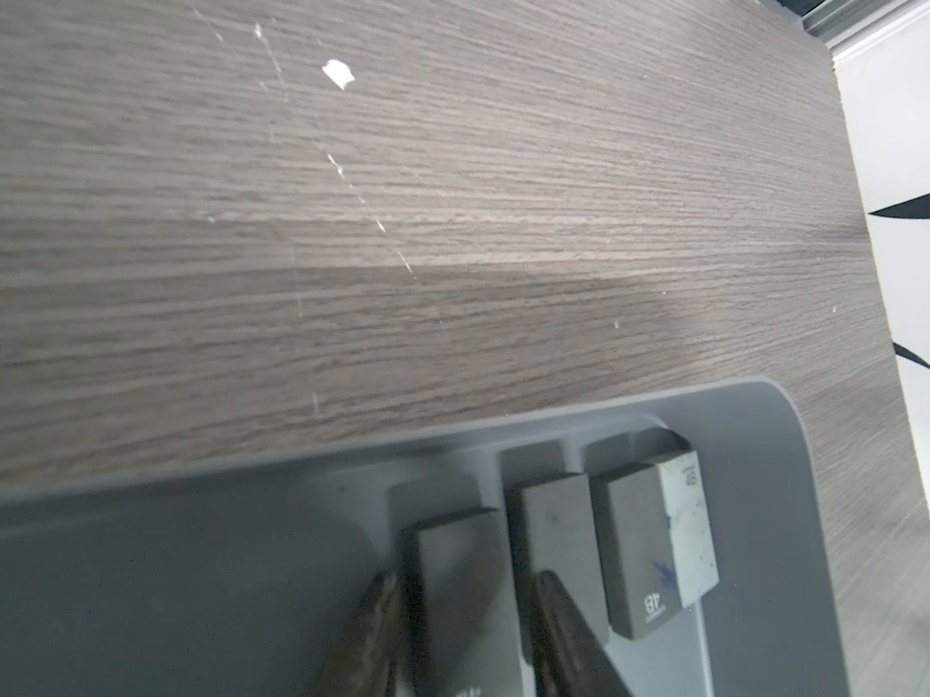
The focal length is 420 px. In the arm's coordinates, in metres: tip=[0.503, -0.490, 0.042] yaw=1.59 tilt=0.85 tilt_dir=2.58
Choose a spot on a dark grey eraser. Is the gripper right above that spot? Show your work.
Dark grey eraser: at (465, 625)
Going straight down, the gripper lands at: (457, 599)
Offset right in the image ≈ 0.000 m
Offset up in the image ≈ -0.004 m
Image right, in the arm's axes = (cos(yaw), sin(yaw)) = (cos(1.59), sin(1.59)) = (-0.019, 1.000)
Image up, in the arm's axes = (-sin(yaw), cos(yaw)) = (-1.000, -0.019)
Move = offset right * image right + offset up * image up = 0.000 * (-0.019, 1.000) + (-0.004) * (-1.000, -0.019) = (0.004, 0.000) m
Target = tip + move = (0.503, -0.490) + (0.004, 0.000) = (0.507, -0.490) m
Distance to move = sqrt(0.004^2 + 0.000^2) = 0.004 m
Lined up (within 0.02 m)? 0.004 < 0.02, so yes
